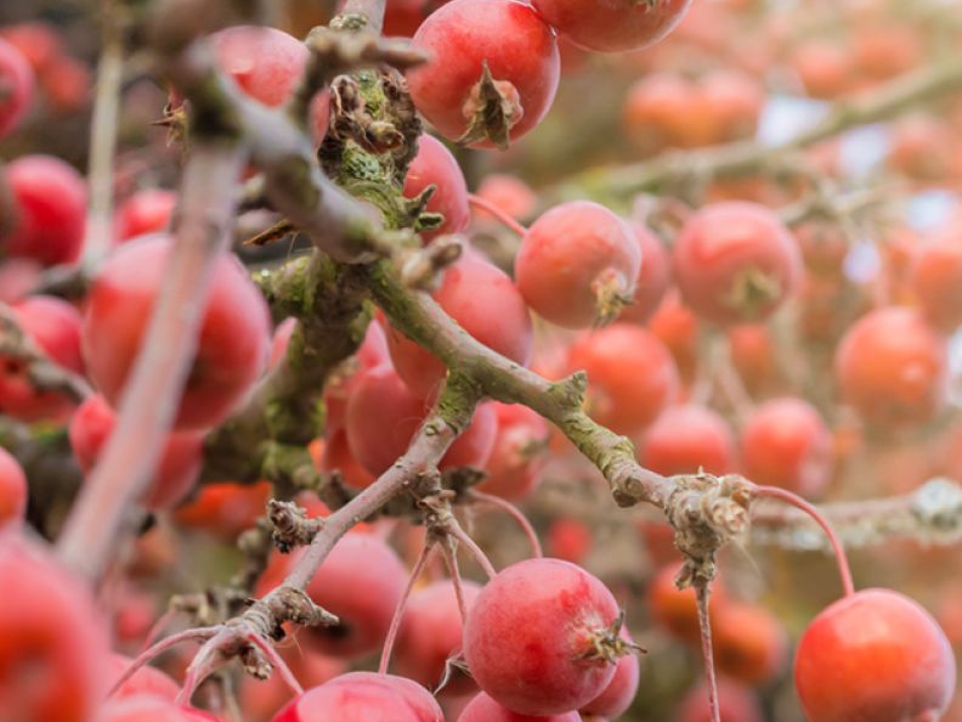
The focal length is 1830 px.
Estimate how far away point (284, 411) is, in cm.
33.7
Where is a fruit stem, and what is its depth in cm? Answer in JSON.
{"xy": [709, 659], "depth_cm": 28.4}
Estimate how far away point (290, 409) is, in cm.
33.7
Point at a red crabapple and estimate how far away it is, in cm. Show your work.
Location: (216, 331)
Edge pixels: (92, 288), (261, 371)
Span in the image = √((261 - 92)² + (371 - 288)²) = 188 px
Physical span ≈ 2.6 cm
Depth = focal length × physical span / span in the image = 1830 × 2.6 / 188 = 25.3 cm
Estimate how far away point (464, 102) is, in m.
0.295
